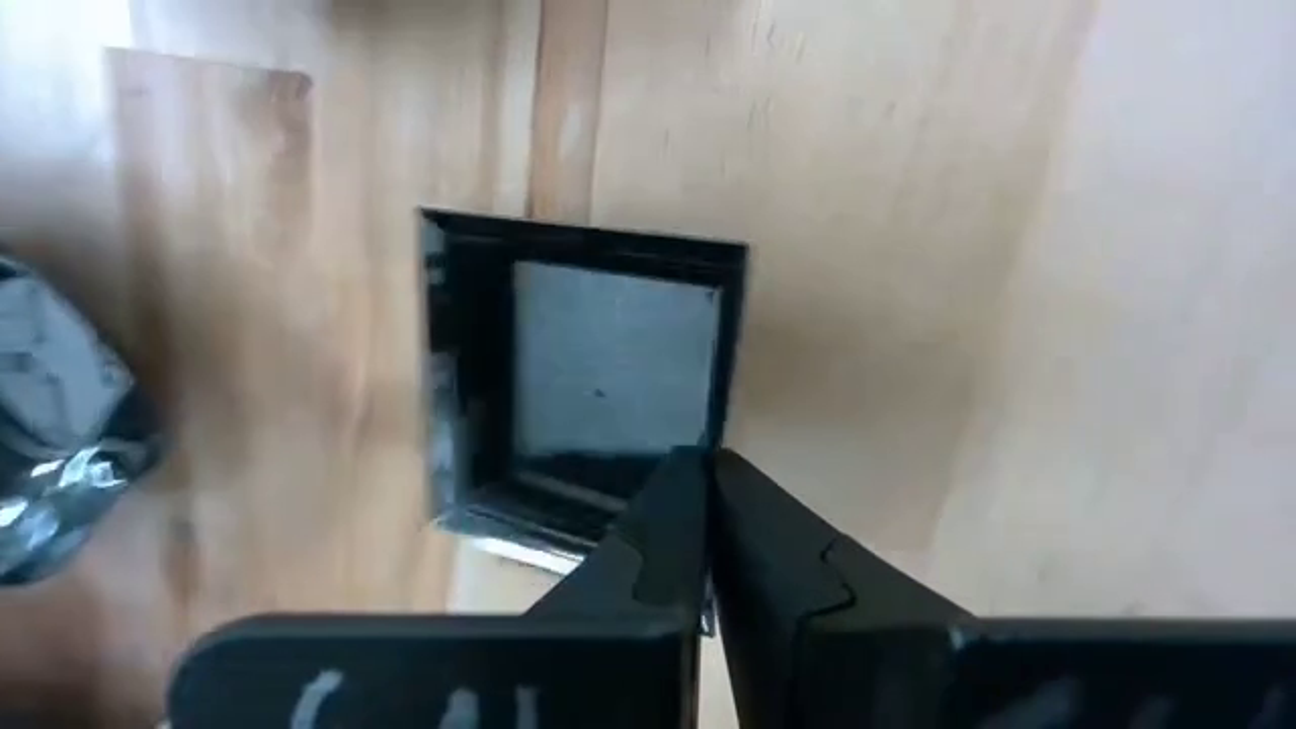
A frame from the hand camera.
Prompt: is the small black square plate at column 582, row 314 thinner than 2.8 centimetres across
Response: no

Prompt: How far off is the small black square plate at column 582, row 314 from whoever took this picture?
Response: 0.131 metres

